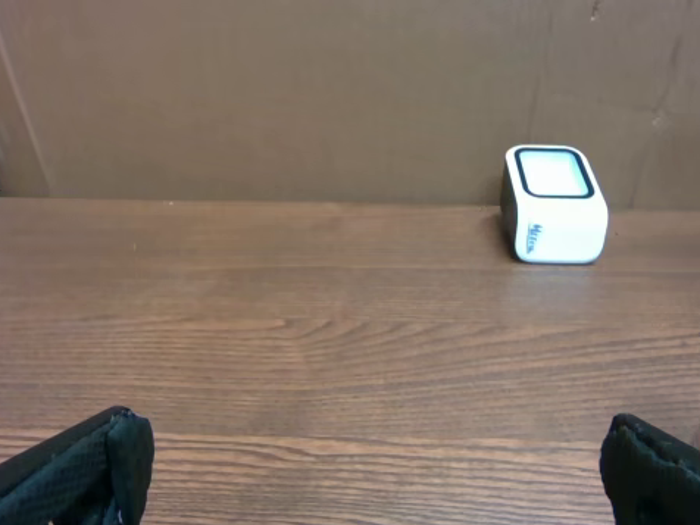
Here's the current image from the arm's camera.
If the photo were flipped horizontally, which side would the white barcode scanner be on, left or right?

left

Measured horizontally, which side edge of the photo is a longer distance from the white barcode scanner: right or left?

left

